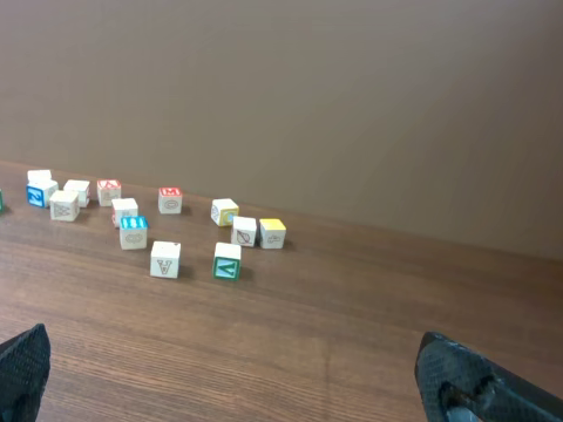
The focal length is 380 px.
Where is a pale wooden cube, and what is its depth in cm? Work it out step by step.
Position in the image: (63, 199)
Edge pixels: (64, 191), (64, 220)
Size in pixels = 220 - 191 = 29 px
Real size: about 4.0 cm
Depth = focal length * real size / size in pixels = 380 * 4.0 / 29 = 52.4 cm
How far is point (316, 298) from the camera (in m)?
0.438
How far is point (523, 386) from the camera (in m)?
0.066
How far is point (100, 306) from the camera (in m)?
0.374
